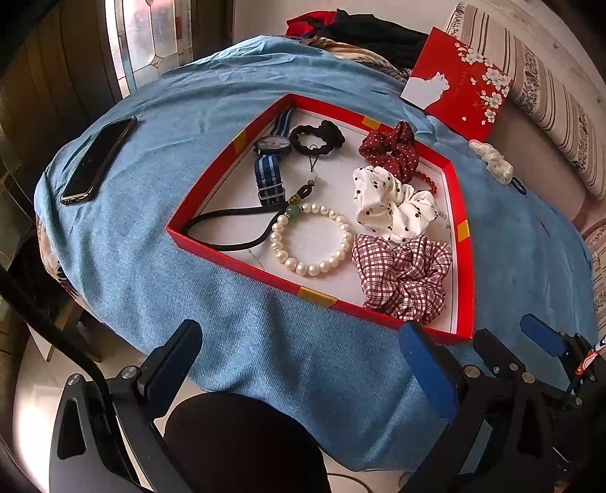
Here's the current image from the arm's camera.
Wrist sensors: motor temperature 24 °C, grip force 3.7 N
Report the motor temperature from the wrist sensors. The motor temperature is 24 °C.
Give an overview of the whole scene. A shallow red-edged box holding scrunchies, bracelets, a striped watch and a black cord sits on a blue cloth. A dark phone lies to the left, and a red card with white flowers is at the upper right beside a patterned cushion. Black and blue gripper parts show along the bottom of the view.
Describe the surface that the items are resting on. The items rest on a surface covered with a rumpled blue cloth.
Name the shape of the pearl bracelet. A round ring
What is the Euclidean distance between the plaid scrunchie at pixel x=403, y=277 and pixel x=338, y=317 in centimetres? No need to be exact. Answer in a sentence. I'd say 6 centimeters.
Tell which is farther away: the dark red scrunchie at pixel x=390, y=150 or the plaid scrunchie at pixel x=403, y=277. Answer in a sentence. That's the dark red scrunchie.
